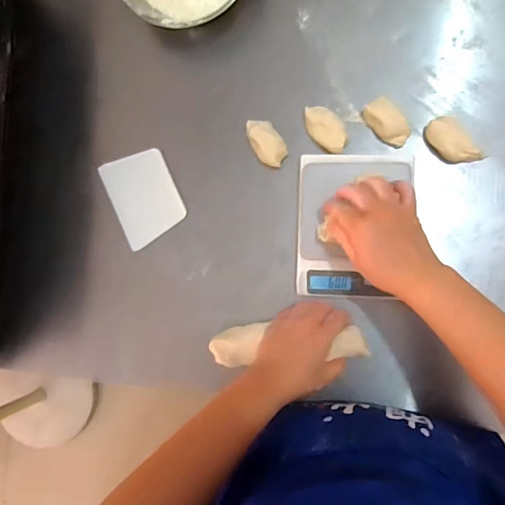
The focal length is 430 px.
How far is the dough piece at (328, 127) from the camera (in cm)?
57.2
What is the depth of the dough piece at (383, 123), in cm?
56.5
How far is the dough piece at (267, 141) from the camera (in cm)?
57.6
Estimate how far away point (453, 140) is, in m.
0.540
